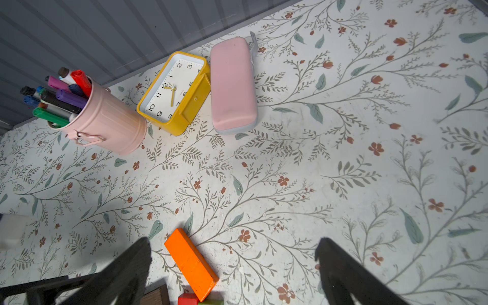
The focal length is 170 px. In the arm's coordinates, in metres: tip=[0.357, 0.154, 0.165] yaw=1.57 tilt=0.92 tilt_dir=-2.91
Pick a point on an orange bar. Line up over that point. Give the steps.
Orange bar: pixel (202, 278)
Spot straight below the gripper: (269, 238)
Gap right in the picture ~ -0.089 m
Gap up in the picture ~ -0.046 m
Picture right, in the arm's axes = (cos(yaw), sin(yaw)) = (cos(1.57), sin(1.57)) = (0.001, 1.000)
Picture up, in the arm's axes = (-sin(yaw), cos(yaw)) = (-1.000, 0.001)
Move = gap right * picture right + gap up * picture up = -0.089 * (0.001, 1.000) + (-0.046) * (-1.000, 0.001) = (0.046, -0.089) m
New position = tip + move = (0.357, 0.154) + (0.046, -0.089) = (0.403, 0.065) m
Distance to move = sqrt(0.046**2 + (-0.089)**2) = 0.100 m
Already lined up (within 0.02 m)? 0.100 >= 0.02, so no
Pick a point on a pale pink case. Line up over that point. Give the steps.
Pale pink case: pixel (234, 104)
Spot straight below the gripper: (269, 238)
Gap right in the picture ~ -0.036 m
Gap up in the picture ~ 0.176 m
Picture right, in the arm's axes = (cos(yaw), sin(yaw)) = (cos(1.57), sin(1.57)) = (0.001, 1.000)
Picture up, in the arm's axes = (-sin(yaw), cos(yaw)) = (-1.000, 0.001)
Move = gap right * picture right + gap up * picture up = -0.036 * (0.001, 1.000) + 0.176 * (-1.000, 0.001) = (-0.176, -0.036) m
New position = tip + move = (0.357, 0.154) + (-0.176, -0.036) = (0.181, 0.118) m
Distance to move = sqrt((-0.176)**2 + (-0.036)**2) = 0.180 m
Already lined up (within 0.02 m)? 0.180 >= 0.02, so no
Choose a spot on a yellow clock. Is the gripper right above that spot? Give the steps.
Yellow clock: pixel (170, 104)
Spot straight below the gripper: (269, 238)
Gap right in the picture ~ -0.167 m
Gap up in the picture ~ 0.212 m
Picture right, in the arm's axes = (cos(yaw), sin(yaw)) = (cos(1.57), sin(1.57)) = (0.001, 1.000)
Picture up, in the arm's axes = (-sin(yaw), cos(yaw)) = (-1.000, 0.001)
Move = gap right * picture right + gap up * picture up = -0.167 * (0.001, 1.000) + 0.212 * (-1.000, 0.001) = (-0.212, -0.167) m
New position = tip + move = (0.357, 0.154) + (-0.212, -0.167) = (0.145, -0.013) m
Distance to move = sqrt((-0.212)**2 + (-0.167)**2) = 0.270 m
Lined up (within 0.02 m)? 0.270 >= 0.02, so no
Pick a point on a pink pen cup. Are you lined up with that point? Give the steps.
Pink pen cup: pixel (107, 124)
Spot straight below the gripper: (269, 238)
Gap right in the picture ~ -0.249 m
Gap up in the picture ~ 0.159 m
Picture right, in the arm's axes = (cos(yaw), sin(yaw)) = (cos(1.57), sin(1.57)) = (0.001, 1.000)
Picture up, in the arm's axes = (-sin(yaw), cos(yaw)) = (-1.000, 0.001)
Move = gap right * picture right + gap up * picture up = -0.249 * (0.001, 1.000) + 0.159 * (-1.000, 0.001) = (-0.159, -0.249) m
New position = tip + move = (0.357, 0.154) + (-0.159, -0.249) = (0.198, -0.095) m
Distance to move = sqrt((-0.159)**2 + (-0.249)**2) = 0.295 m
Lined up (within 0.02 m)? 0.295 >= 0.02, so no
